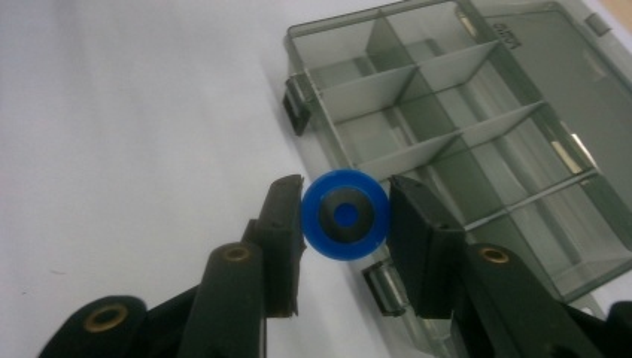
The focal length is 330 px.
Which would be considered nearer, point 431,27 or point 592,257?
point 592,257

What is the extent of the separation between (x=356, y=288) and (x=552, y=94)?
0.215 meters

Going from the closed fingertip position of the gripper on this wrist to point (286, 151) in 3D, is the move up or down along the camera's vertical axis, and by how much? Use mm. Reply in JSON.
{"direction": "up", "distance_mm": 24}

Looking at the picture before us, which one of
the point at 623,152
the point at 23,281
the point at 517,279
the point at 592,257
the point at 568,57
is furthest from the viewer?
the point at 568,57

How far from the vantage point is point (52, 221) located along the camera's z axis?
177mm

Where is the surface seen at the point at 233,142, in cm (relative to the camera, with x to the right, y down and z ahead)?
(-5.2, -2.3, 20.6)

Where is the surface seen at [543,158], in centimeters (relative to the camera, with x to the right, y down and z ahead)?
(15.6, -1.4, 22.0)

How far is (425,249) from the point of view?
0.233 ft

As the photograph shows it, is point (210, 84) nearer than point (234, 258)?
No

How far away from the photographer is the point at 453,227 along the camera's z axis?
0.070 m

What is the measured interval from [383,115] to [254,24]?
0.395 ft

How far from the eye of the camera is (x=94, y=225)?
0.586 ft

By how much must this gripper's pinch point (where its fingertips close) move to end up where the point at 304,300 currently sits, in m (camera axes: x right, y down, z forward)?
(-0.015, 0.059, 0.063)

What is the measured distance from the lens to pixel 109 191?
0.611 ft

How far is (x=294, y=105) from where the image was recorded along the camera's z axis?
195 millimetres

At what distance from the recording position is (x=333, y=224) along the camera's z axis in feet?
0.286

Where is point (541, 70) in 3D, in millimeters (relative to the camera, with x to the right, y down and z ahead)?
(180, -86, 256)

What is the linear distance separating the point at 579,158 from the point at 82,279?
0.281m

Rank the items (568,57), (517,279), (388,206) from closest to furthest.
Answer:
(517,279)
(388,206)
(568,57)

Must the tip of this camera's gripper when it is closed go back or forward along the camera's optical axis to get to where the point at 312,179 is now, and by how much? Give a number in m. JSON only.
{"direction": "forward", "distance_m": 0.090}

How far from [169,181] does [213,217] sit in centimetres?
3.5

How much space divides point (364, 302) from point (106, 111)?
19.7 cm

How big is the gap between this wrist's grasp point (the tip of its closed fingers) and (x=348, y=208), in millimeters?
26

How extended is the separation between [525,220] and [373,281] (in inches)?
4.59

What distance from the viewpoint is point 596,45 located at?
270 millimetres

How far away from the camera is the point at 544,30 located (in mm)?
270

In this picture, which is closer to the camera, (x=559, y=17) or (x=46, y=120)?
(x=46, y=120)
